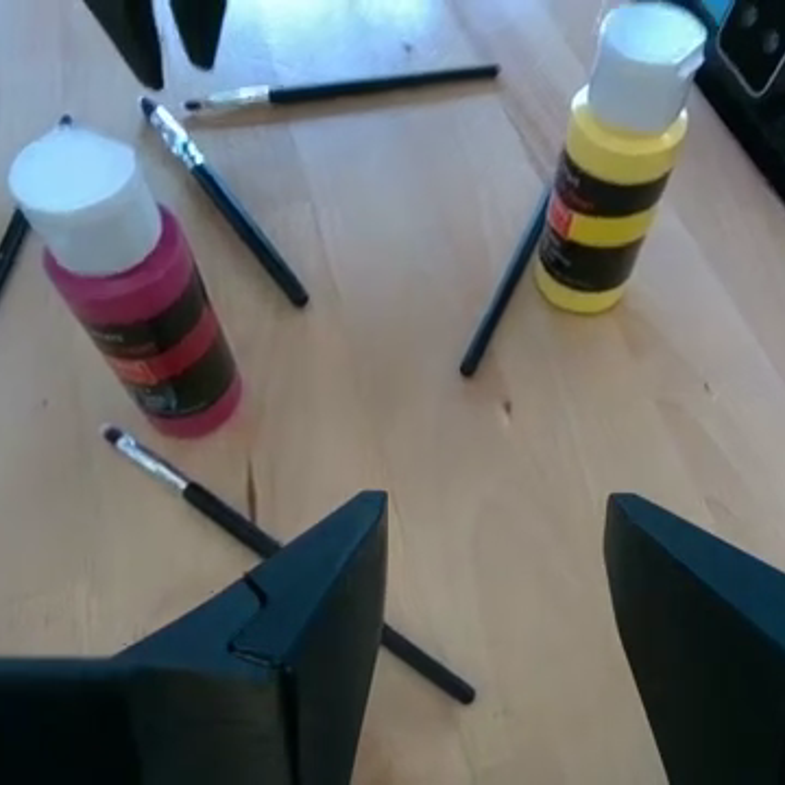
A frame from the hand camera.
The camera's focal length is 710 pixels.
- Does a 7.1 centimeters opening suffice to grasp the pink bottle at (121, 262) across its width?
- Yes.
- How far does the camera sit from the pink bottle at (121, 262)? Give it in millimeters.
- 163 millimeters.
